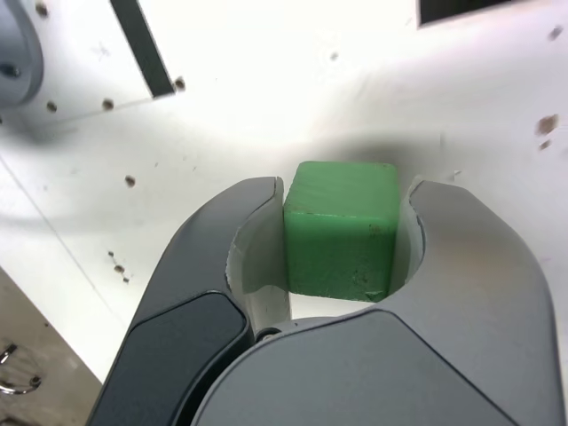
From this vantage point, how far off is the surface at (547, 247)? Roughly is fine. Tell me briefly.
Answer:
Estimated at 27 cm.
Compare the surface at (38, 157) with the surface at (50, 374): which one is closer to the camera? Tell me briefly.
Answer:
It looks like the surface at (38, 157) is nearer.
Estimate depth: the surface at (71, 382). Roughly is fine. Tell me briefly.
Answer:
Approximately 207 cm.
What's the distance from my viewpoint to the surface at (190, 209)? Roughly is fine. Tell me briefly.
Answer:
Roughly 31 cm from the viewpoint.
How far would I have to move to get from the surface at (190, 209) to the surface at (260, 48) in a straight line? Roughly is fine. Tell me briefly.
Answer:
Straight line: 15 cm.
